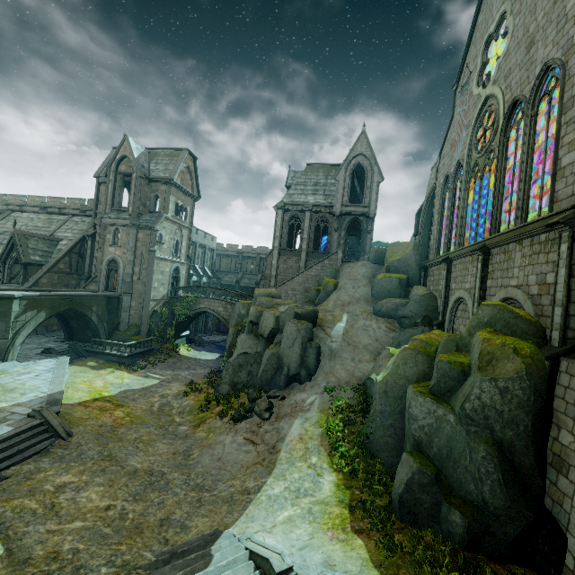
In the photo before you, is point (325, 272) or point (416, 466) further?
point (325, 272)

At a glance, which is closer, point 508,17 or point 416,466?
point 416,466

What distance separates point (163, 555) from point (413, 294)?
20561 mm

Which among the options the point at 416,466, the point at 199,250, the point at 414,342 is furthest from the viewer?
the point at 199,250

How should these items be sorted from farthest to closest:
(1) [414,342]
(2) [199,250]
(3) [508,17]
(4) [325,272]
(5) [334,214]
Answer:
(2) [199,250]
(5) [334,214]
(4) [325,272]
(3) [508,17]
(1) [414,342]

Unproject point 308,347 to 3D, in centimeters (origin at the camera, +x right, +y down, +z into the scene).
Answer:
(132, 373, 1797)

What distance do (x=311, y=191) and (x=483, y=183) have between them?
20.3 meters

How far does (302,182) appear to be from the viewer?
35.6 m

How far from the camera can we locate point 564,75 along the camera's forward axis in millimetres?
11031

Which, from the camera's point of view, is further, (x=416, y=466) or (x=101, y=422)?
(x=101, y=422)

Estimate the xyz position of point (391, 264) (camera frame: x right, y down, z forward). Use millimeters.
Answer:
(9351, -2064, 25906)

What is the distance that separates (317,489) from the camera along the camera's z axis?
36.7 ft

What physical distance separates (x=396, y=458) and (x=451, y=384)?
13.2ft

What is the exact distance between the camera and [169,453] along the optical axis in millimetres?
14000

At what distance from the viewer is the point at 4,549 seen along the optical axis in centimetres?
788

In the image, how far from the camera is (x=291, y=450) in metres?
13.3

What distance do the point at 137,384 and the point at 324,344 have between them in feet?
48.4

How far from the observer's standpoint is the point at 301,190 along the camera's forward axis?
3509 centimetres

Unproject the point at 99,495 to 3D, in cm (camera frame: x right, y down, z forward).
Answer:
(-681, 752, 1040)

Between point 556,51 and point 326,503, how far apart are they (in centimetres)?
1998

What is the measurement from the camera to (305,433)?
46.4 feet

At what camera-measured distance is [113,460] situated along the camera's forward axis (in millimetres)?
12344

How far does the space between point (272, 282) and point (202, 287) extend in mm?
8111
